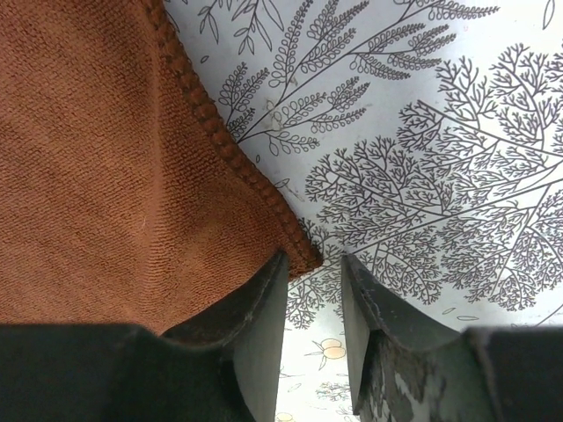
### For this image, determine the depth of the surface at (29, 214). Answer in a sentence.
The distance from the camera to the surface at (29, 214) is 15.6 centimeters.

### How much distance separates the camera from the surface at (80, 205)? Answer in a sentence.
From where the picture was taken, the surface at (80, 205) is about 15.1 centimeters away.

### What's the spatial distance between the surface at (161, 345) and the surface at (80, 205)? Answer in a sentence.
Taking depth into account, the surface at (161, 345) and the surface at (80, 205) are 12.8 centimeters apart.

